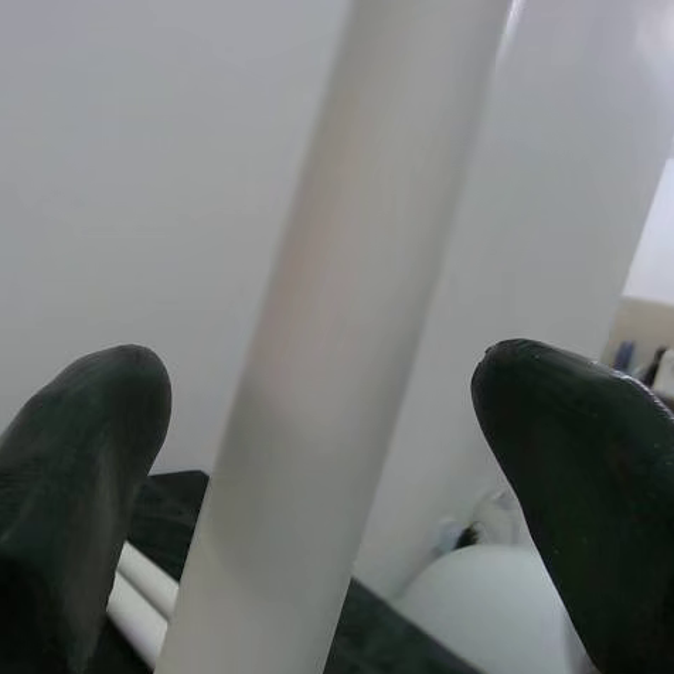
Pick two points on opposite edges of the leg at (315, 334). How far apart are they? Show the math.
True span ≈ 2.9 cm
Endpoints: (260, 318), (410, 362)
Span in the image = √((410 - 260)² + (362 - 318)²) = 156 px
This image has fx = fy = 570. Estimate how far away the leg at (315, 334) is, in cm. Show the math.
Depth = focal length · true span / span in the image = 570 · 2.9 / 156 = 10.6 cm
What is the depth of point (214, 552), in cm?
10.2
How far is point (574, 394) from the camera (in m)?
0.075
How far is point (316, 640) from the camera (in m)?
0.103
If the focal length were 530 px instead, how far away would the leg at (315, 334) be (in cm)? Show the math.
Depth = focal length · true span / span in the image = 530 · 2.9 / 156 = 9.9 cm
